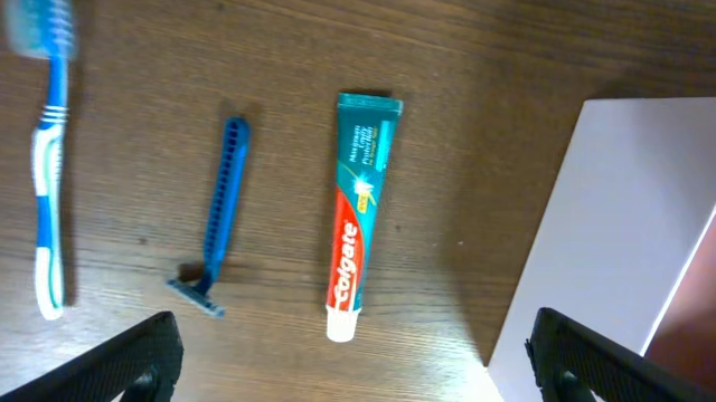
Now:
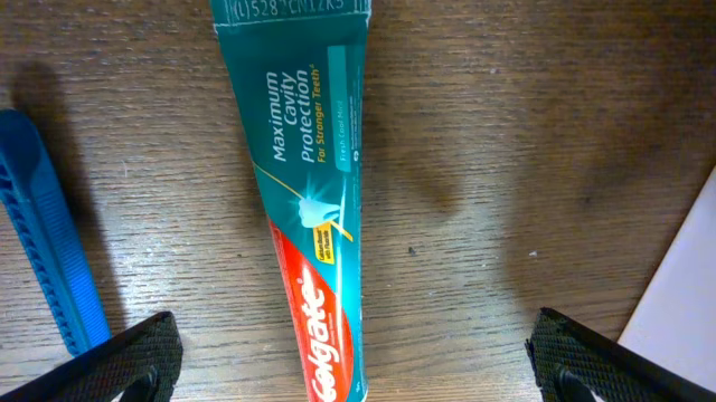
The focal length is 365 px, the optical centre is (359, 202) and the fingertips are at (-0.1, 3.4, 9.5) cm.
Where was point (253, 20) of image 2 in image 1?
[355, 105]
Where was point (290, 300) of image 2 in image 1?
[336, 234]
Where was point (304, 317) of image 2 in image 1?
[342, 243]
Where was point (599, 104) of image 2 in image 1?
[492, 170]
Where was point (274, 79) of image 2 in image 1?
[358, 128]
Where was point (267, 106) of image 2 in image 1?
[352, 138]
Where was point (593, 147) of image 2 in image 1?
[490, 189]
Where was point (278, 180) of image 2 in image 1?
[348, 169]
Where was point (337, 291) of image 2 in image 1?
[363, 229]
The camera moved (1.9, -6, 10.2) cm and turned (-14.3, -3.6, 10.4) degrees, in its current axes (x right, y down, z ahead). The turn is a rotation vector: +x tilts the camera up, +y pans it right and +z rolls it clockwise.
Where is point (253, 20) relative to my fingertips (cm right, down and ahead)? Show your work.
Match in image 1: (355, 105)
Lens distortion: small
Without the rotation = (355, 105) rotated by (14.3, 3.6, -10.4) degrees = (351, -1)
Shift in x = 351 - 253 = 98 px
Pixels from centre = 351 - 359 = -8 px
Depth = (focal length * move right - pixels from centre * move ahead) / shift = (365 * 1.9 - (-8) * 10.2) / 98 = (693.5 - (-81.6)) / 98 = 775.1 / 98 = 7.9 cm
Right of the camera = (x - centre x) * depth / focal length = (253 - 359) * 7.9 / 365 = -2.3 cm
Down from the camera = (y - centre y) * depth / focal length = (20 - 202) * 7.9 / 365 = -3.9 cm
Offset = (right, down, depth) - fingertips = (-2.3, -3.9, 7.9) - (-0.1, 3.4, 9.5) = (-2.2, -7.3, -1.6) cm
Is that point where the fingertips would close? no
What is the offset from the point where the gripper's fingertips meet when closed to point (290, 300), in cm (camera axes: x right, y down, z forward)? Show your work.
Match in image 1: (336, 234)
Lens distortion: small
Without the rotation = (336, 234) rotated by (14.3, 3.6, -10.4) degrees = (357, 144)
Shift in y = 144 - 300 = -156 px
Pixels from centre = 144 - 202 = -58 px
Depth = (focal length * move down - pixels from centre * move ahead) / shift = (365 * (-6) - (-58) * 10.2) / (-156) = (-2190 - (-591.6)) / (-156) = -1598.4 / (-156) = 10.2 cm
Right of the camera = (x - centre x) * depth / focal length = (290 - 359) * 10.2 / 365 = -1.9 cm
Down from the camera = (y - centre y) * depth / focal length = (300 - 202) * 10.2 / 365 = 2.7 cm
Offset = (right, down, depth) - fingertips = (-1.9, 2.7, 10.2) - (-0.1, 3.4, 9.5) = (-1.8, -0.7, 0.7) cm
Is that point where the fingertips would close? maybe
